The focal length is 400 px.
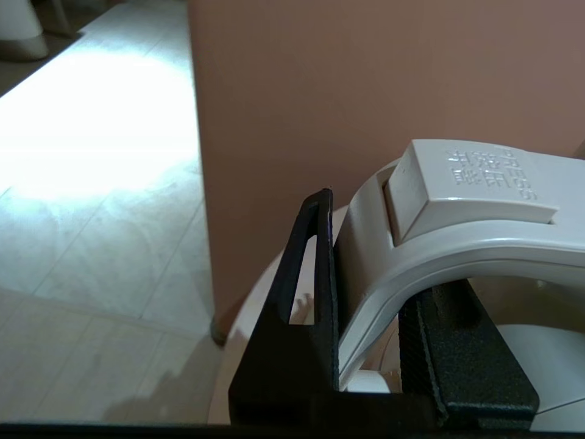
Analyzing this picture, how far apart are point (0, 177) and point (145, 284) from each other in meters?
0.753

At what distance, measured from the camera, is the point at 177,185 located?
5.258 feet

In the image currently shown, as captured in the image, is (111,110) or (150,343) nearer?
(150,343)

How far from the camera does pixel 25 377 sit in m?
1.103

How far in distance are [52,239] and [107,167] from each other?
0.362m

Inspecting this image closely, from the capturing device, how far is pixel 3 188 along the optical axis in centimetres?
153.2

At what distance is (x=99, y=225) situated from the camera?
1456mm

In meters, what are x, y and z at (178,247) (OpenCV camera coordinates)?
(-0.390, 0.098, 1.413)

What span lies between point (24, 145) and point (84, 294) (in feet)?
2.603

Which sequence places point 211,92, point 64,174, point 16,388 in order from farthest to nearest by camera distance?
1. point 64,174
2. point 16,388
3. point 211,92

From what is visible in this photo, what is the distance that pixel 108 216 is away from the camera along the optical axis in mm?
1483

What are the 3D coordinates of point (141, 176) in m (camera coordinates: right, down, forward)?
(-0.588, -0.169, 1.618)

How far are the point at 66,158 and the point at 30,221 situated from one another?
0.326 m

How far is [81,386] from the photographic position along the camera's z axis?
3.592ft

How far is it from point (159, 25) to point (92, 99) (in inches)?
30.70

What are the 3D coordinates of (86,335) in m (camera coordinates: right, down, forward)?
(-0.586, 0.334, 1.189)

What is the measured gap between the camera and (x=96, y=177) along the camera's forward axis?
62.83 inches

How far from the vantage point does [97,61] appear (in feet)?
6.944

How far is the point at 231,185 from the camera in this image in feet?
2.359

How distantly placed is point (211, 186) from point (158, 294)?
698 millimetres

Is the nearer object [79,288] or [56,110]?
[79,288]

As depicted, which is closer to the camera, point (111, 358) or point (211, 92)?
point (211, 92)

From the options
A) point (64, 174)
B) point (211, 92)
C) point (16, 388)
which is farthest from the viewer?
point (64, 174)
